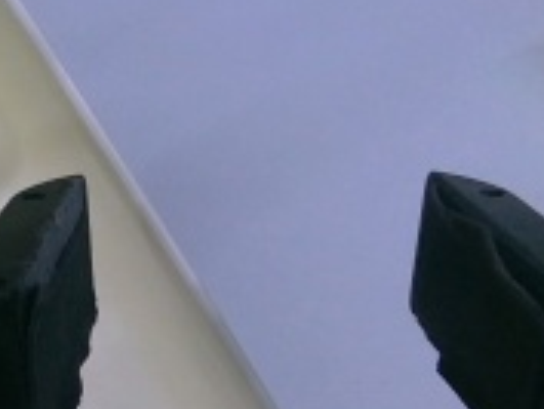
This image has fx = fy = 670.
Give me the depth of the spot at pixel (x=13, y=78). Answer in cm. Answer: 25.7 centimetres.
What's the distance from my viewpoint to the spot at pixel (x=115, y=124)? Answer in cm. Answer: 26.9 centimetres.
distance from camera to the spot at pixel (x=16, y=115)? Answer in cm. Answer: 25.0 centimetres.
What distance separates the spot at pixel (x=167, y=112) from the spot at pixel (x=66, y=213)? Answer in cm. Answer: 18.3 centimetres.
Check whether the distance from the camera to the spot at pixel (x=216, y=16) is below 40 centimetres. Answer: Yes.
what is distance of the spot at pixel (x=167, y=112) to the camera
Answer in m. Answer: 0.275 metres.
